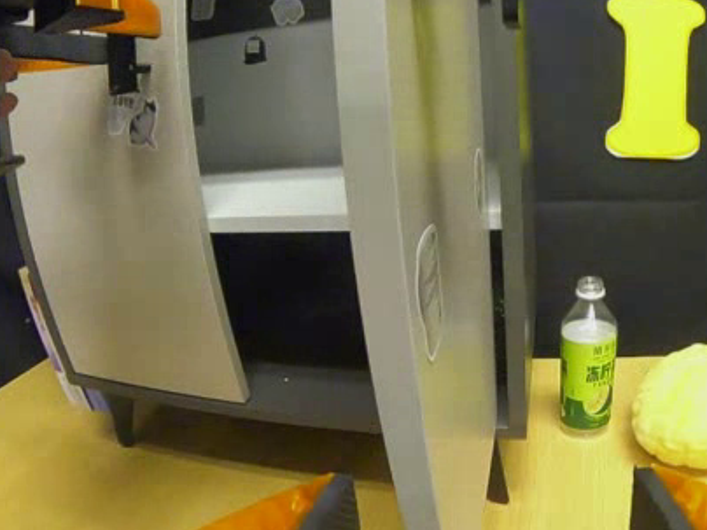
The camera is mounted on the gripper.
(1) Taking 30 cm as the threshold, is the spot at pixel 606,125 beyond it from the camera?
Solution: yes
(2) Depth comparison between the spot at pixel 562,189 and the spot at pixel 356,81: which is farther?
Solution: spot at pixel 562,189
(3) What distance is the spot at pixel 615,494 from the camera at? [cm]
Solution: 43.8
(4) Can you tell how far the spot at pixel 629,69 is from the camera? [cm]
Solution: 53.5
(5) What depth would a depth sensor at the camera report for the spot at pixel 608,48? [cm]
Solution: 53.3
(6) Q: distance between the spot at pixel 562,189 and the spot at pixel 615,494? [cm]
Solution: 38.7
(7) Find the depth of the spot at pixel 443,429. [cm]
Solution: 19.3
